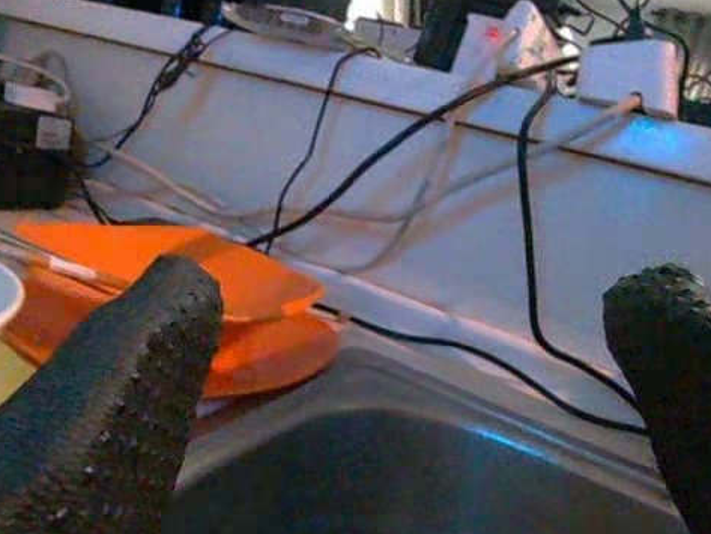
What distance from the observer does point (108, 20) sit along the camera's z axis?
66.6 cm

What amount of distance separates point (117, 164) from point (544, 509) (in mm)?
555

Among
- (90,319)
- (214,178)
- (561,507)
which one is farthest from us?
(214,178)

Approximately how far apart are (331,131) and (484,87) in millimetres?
150

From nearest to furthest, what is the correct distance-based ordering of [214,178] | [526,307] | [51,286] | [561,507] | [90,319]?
[90,319] < [51,286] < [561,507] < [526,307] < [214,178]

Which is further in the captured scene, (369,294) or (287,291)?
(369,294)

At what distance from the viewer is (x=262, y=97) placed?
0.578 m

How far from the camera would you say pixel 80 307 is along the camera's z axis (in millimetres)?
333

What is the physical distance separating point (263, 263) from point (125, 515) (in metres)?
0.410

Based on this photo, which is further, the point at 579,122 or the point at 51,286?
the point at 579,122

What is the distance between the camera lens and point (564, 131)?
432 mm

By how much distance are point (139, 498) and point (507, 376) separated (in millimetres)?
454

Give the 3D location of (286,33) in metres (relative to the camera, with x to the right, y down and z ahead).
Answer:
(-0.060, -0.203, 0.520)

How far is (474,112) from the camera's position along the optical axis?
1.545ft

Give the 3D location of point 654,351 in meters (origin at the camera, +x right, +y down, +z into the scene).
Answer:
(0.043, 0.012, 0.087)

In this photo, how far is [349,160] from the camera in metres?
0.535

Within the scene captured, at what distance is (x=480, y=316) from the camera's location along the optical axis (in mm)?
509

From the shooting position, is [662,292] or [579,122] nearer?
[662,292]

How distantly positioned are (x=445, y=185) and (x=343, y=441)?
0.717 ft

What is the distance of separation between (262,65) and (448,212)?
22.9 centimetres

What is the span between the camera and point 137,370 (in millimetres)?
67

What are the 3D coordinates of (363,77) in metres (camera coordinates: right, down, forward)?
(0.007, -0.163, 0.515)

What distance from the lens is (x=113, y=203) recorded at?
676mm
